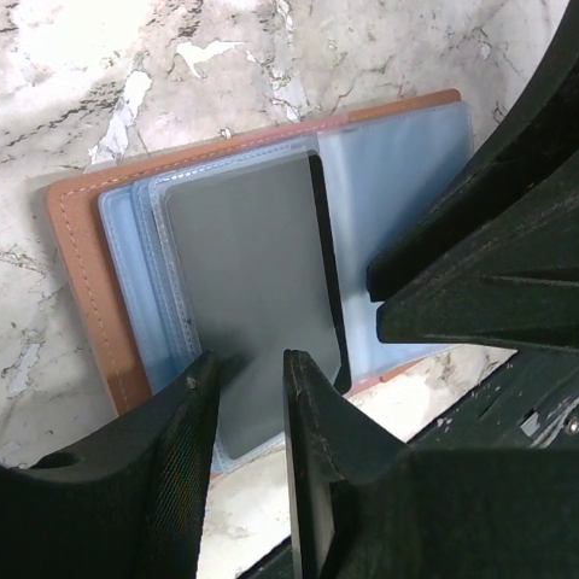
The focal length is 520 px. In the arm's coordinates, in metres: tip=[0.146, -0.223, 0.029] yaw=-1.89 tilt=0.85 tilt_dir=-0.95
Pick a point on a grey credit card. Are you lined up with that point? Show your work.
Grey credit card: at (247, 216)
Where the gripper would land if it went straight down: (233, 351)
Offset right in the picture ~ 0.006 m
Offset up in the picture ~ 0.040 m
Picture right, in the arm's axes = (cos(yaw), sin(yaw)) = (cos(-1.89), sin(-1.89)) = (-0.314, -0.949)
Picture up, in the arm's axes = (-sin(yaw), cos(yaw)) = (0.949, -0.314)
Move = offset right * picture right + offset up * picture up = 0.006 * (-0.314, -0.949) + 0.040 * (0.949, -0.314) = (0.036, -0.018) m
Target = tip + move = (0.146, -0.223) + (0.036, -0.018) = (0.182, -0.241) m
Distance to move = sqrt(0.036**2 + (-0.018)**2) = 0.040 m
Lined up (within 0.02 m)? 0.040 >= 0.02, so no
